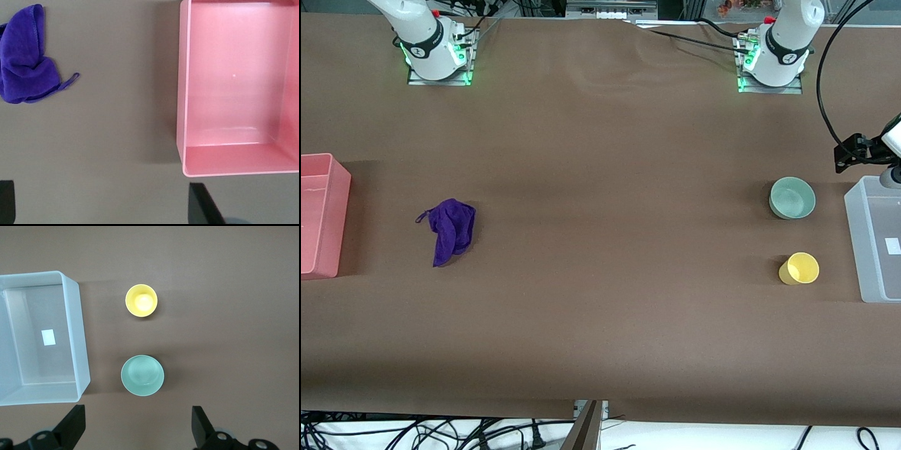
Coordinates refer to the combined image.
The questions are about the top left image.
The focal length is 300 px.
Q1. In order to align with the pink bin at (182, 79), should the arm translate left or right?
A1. For the pink bin at (182, 79), it's right.

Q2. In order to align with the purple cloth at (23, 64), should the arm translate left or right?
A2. For the purple cloth at (23, 64), it's left.

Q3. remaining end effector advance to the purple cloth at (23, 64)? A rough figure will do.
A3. Around 35 cm forward.

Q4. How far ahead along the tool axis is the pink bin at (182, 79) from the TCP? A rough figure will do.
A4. The pink bin at (182, 79): 36 cm.

